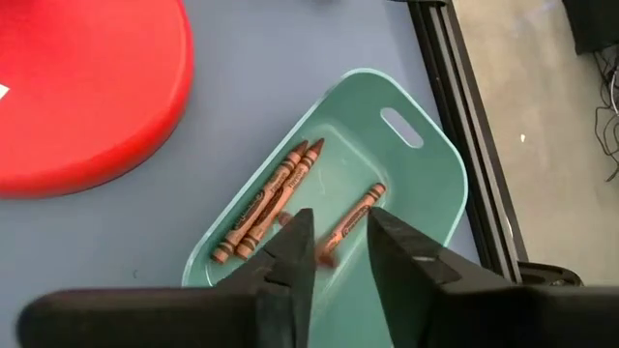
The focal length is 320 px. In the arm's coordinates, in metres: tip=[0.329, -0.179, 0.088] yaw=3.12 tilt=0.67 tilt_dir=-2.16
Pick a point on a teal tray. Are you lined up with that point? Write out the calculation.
Teal tray: at (377, 150)
Going straight down, the gripper lands at: (267, 229)
Error right in the image ~ 0.073 m
Error up in the image ~ 0.055 m
Image right, in the arm's axes = (cos(yaw), sin(yaw)) = (cos(3.12), sin(3.12)) = (-1.000, 0.022)
Image up, in the arm's axes = (-sin(yaw), cos(yaw)) = (-0.022, -1.000)
Move = error right * image right + error up * image up = 0.073 * (-1.000, 0.022) + 0.055 * (-0.022, -1.000) = (-0.074, -0.053) m
New position = tip + move = (0.329, -0.179) + (-0.074, -0.053) = (0.255, -0.232) m
Length of the move = sqrt((-0.074)**2 + (-0.053)**2) = 0.091 m
Lined up (within 0.02 m)? 0.091 >= 0.02, so no
